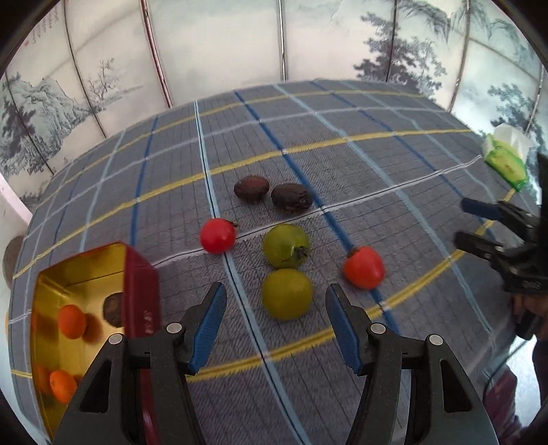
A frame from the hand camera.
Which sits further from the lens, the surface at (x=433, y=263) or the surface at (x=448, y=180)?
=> The surface at (x=448, y=180)
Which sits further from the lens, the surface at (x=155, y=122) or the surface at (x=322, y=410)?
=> The surface at (x=155, y=122)
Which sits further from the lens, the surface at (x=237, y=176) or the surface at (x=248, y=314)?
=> The surface at (x=237, y=176)
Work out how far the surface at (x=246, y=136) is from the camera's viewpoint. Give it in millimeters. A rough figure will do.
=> Approximately 299 millimeters
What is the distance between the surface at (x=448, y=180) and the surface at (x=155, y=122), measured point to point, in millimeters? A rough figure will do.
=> Approximately 597 millimeters
